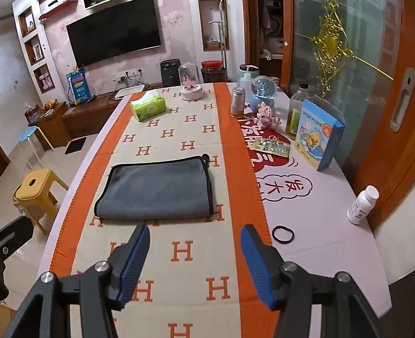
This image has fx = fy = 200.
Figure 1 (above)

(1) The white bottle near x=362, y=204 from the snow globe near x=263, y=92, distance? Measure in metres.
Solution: 0.54
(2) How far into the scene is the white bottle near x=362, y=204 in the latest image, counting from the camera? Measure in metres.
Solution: 0.34
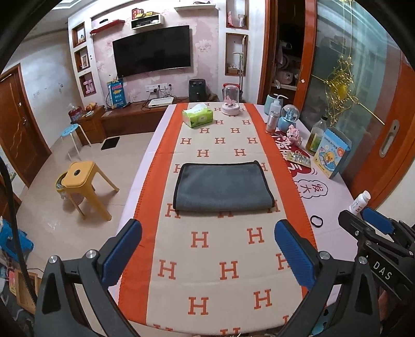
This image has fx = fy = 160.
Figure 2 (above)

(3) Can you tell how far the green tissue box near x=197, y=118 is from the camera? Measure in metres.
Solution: 0.75
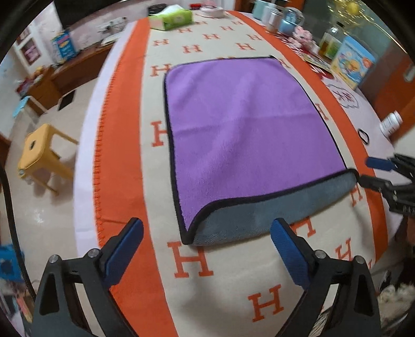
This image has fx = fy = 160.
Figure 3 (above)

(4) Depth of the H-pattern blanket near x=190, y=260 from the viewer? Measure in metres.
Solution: 0.16
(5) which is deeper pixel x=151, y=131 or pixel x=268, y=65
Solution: pixel x=268, y=65
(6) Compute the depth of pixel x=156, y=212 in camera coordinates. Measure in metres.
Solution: 0.18
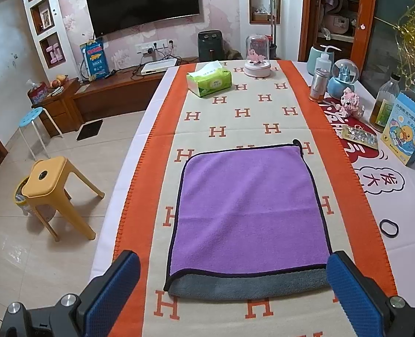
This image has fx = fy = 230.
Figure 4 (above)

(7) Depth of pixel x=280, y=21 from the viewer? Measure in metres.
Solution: 1.71
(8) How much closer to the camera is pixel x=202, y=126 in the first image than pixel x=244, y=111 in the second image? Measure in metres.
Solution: 0.21
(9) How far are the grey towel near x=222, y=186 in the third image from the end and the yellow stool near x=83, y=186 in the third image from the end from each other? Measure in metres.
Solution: 1.06
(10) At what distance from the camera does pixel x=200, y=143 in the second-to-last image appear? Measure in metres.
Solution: 0.22
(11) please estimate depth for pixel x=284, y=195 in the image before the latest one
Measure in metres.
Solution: 0.19
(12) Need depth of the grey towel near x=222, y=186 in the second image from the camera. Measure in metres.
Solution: 0.49
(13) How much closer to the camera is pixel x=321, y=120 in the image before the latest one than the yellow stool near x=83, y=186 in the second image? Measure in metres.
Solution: 0.68
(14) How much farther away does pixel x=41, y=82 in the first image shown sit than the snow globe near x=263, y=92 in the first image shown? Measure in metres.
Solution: 1.06
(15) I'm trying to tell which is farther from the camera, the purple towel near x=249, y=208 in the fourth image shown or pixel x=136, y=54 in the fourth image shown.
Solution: pixel x=136, y=54 in the fourth image shown
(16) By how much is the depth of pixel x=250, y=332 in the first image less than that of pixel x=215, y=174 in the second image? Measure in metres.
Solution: 0.28
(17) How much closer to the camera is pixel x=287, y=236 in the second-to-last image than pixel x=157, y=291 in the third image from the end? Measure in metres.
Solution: 0.20
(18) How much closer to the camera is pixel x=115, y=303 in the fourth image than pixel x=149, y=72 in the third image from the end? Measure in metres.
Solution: 1.73
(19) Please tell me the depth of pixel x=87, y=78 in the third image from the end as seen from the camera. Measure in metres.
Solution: 1.61
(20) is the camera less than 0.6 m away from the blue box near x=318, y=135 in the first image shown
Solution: yes
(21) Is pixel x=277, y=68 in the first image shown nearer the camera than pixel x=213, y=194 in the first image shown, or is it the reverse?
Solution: pixel x=213, y=194 in the first image shown
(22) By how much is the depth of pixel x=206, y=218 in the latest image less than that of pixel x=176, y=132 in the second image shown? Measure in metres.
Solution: 0.32
